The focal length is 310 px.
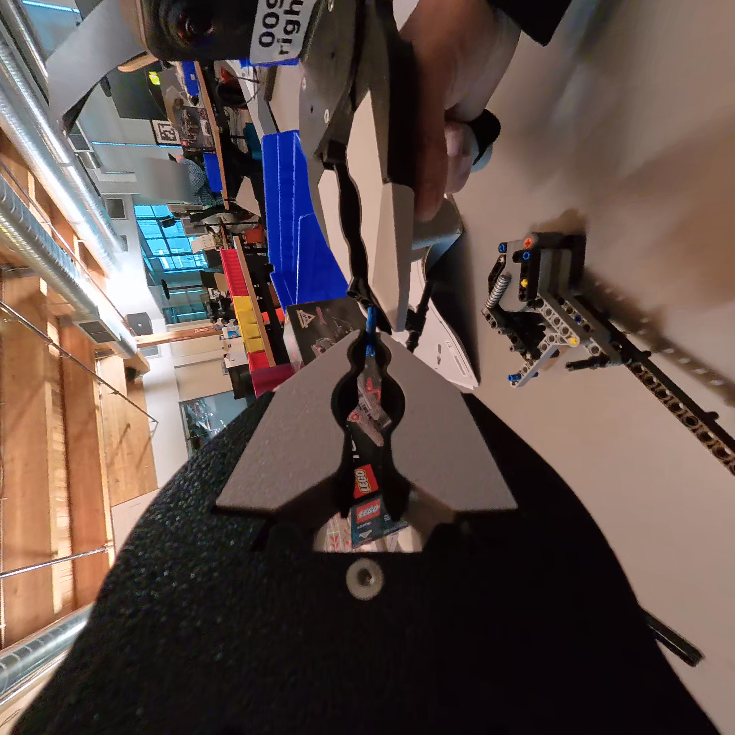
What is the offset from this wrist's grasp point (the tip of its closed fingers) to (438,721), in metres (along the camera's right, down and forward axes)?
(0.009, 0.057, -0.115)

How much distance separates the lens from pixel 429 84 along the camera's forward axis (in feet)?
0.43

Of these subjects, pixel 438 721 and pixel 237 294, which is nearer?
pixel 438 721

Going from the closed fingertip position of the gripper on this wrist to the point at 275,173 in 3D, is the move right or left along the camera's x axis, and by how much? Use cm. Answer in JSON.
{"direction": "left", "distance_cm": 16.0}

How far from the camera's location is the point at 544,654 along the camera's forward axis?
4.2cm

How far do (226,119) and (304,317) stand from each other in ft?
10.86

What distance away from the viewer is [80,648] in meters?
0.05

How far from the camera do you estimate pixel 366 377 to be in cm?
39.8

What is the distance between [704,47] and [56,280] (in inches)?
216.05

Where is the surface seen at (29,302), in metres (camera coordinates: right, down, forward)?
(-4.407, -0.841, 4.022)

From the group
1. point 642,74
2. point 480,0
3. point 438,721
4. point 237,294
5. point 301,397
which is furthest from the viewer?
point 237,294

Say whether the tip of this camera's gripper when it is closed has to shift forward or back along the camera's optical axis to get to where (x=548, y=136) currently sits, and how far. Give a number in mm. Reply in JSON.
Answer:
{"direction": "forward", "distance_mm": 48}

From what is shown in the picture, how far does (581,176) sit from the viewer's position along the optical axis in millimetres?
188

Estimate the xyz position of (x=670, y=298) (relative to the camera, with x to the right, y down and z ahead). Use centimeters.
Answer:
(16.0, -3.7, 16.3)

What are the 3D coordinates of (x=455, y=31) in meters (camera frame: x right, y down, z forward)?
(0.037, -0.143, 0.131)

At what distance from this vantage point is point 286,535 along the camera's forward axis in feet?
0.19

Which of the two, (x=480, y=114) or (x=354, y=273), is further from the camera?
(x=480, y=114)

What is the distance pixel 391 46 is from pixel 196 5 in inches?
3.22

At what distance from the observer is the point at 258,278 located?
213.3 cm

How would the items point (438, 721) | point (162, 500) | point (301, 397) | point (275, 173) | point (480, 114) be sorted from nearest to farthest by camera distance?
point (438, 721)
point (162, 500)
point (301, 397)
point (480, 114)
point (275, 173)

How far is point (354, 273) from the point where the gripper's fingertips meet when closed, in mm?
36

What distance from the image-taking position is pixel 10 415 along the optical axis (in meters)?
3.50

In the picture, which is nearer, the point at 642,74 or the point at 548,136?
the point at 642,74

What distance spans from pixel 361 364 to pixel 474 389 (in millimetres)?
224

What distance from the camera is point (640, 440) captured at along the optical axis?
0.19 metres

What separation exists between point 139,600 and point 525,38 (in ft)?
1.06

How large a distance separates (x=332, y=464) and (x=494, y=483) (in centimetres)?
3.7
